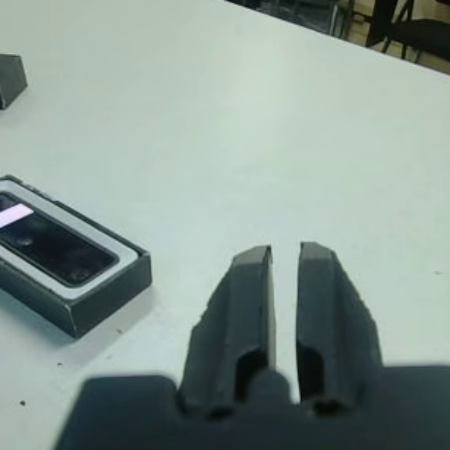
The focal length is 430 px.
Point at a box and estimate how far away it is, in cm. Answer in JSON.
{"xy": [74, 307], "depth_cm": 18.5}
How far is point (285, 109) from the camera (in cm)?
41.8
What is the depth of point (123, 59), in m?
0.453
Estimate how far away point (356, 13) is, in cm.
232.0
